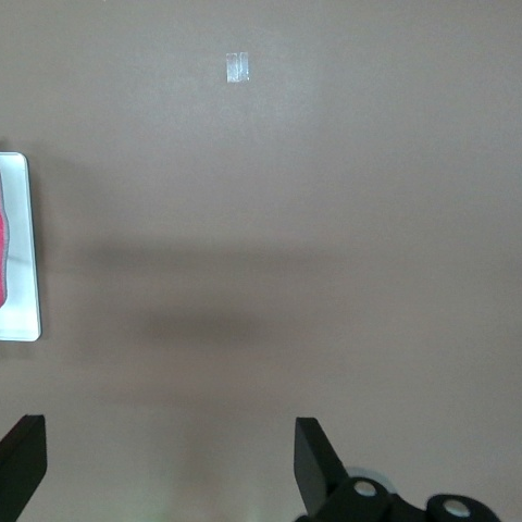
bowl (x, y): not found
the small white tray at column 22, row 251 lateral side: left
